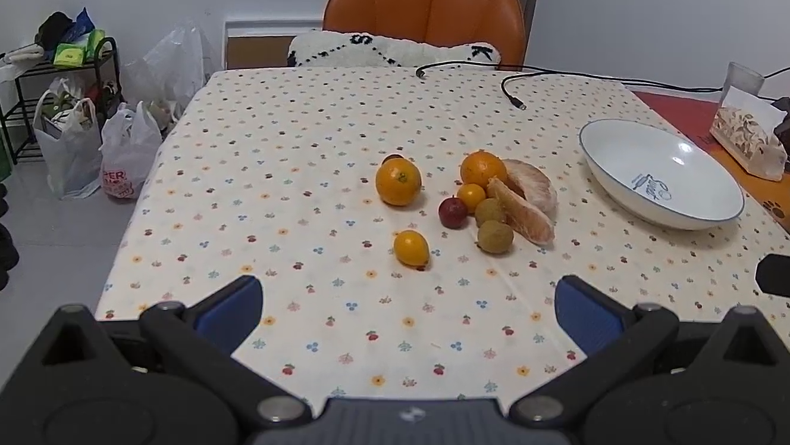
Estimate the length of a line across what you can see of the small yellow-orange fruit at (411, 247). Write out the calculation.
True size: about 2.7 cm
Opposite edges: (411, 230), (411, 267)
Size in the image = 267 - 230 = 37 px
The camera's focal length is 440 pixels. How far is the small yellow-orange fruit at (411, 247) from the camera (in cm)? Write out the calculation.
Depth = focal length * true size / size in the image = 440 * 2.7 / 37 = 32.1 cm
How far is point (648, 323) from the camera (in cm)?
8.5
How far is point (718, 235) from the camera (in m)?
0.389
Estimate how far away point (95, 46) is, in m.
1.395
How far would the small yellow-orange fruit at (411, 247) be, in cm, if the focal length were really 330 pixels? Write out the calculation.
Depth = focal length * true size / size in the image = 330 * 2.7 / 37 = 24.1 cm
